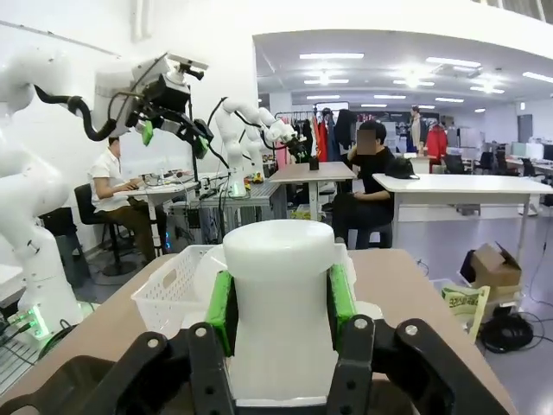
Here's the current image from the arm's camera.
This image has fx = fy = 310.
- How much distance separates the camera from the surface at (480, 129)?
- 549.7 centimeters
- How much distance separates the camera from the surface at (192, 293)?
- 53.8 centimeters
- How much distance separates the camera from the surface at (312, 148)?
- 371.9 centimeters
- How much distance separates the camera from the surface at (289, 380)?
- 13.6 centimeters
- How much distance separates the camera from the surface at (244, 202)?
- 221.4 centimeters
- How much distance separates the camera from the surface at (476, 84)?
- 494.2 centimeters
